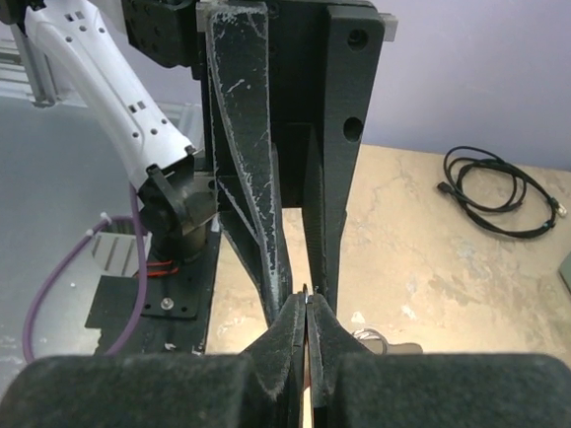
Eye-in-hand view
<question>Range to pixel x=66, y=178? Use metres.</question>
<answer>0.602</answer>
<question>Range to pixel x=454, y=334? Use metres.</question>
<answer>0.529</answer>
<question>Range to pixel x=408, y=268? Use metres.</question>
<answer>0.587</answer>
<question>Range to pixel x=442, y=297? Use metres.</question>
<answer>0.562</answer>
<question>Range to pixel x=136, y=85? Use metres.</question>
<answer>0.444</answer>
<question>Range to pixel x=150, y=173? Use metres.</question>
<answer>0.432</answer>
